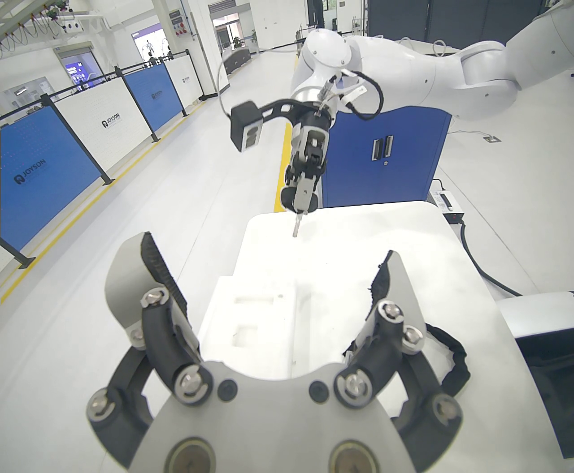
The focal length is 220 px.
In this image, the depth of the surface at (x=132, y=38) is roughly 4.881 metres.
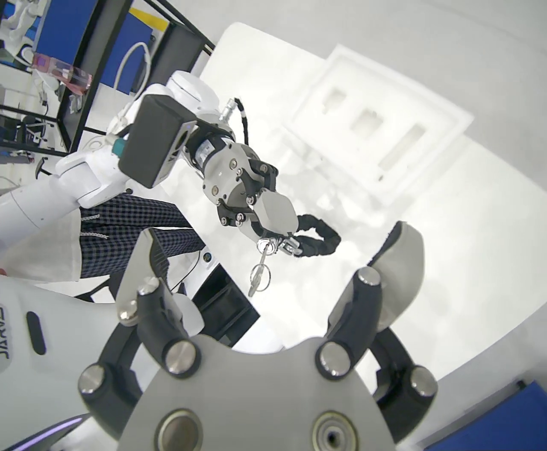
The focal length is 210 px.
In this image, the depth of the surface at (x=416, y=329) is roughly 0.387 metres.
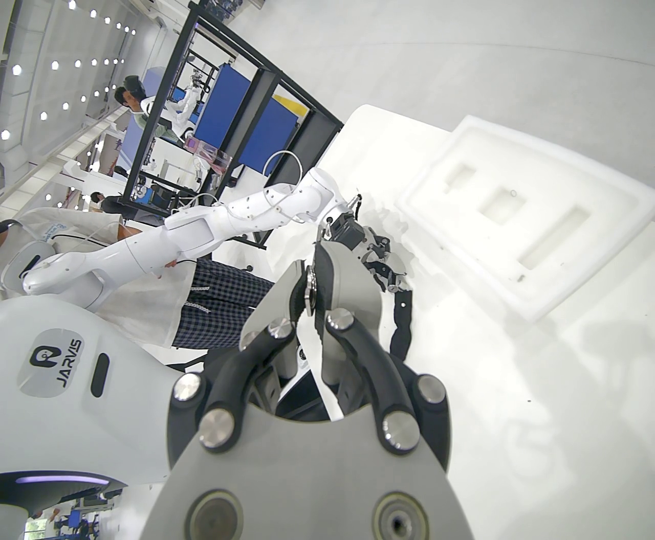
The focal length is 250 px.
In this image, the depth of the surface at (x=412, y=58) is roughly 1.495 metres.
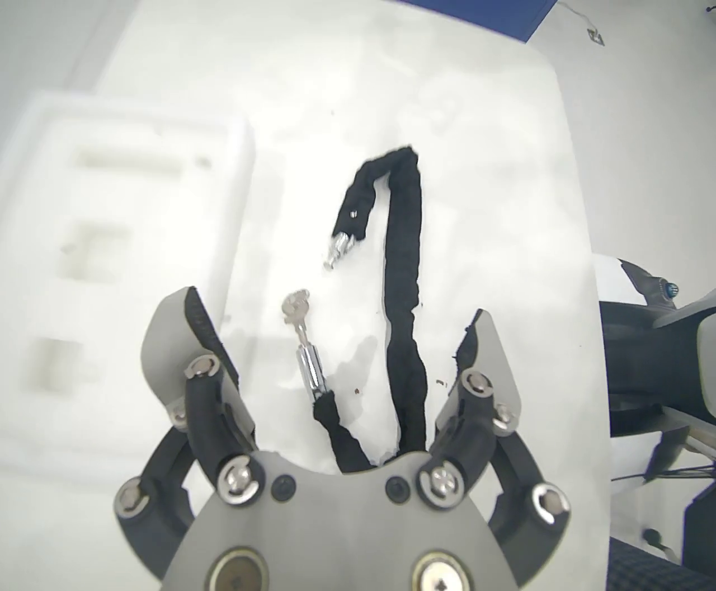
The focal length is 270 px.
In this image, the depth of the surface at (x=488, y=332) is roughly 0.102 metres.
